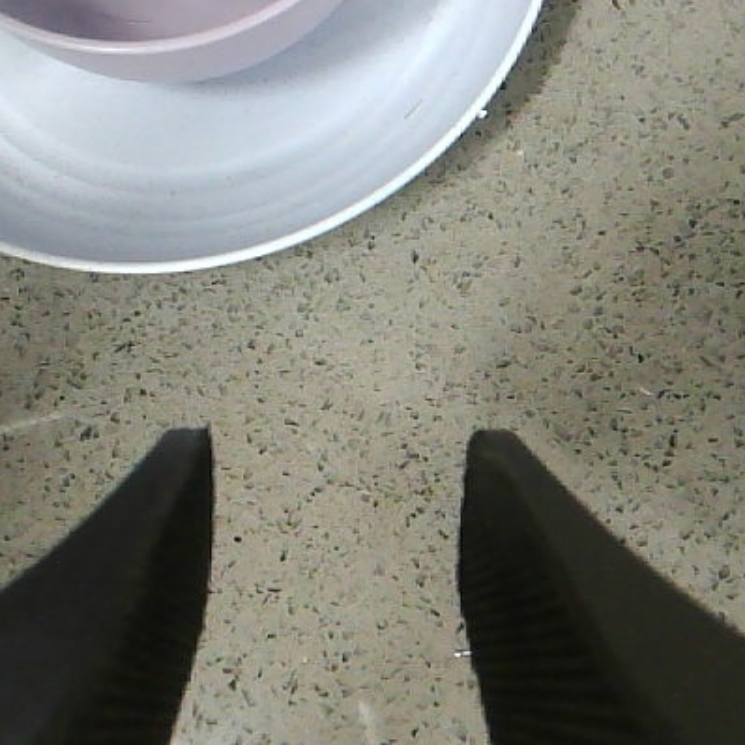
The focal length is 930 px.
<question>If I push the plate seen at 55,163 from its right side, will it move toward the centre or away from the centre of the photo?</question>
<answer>Away from the centre</answer>
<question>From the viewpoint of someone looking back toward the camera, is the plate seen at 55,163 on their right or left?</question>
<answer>Right</answer>
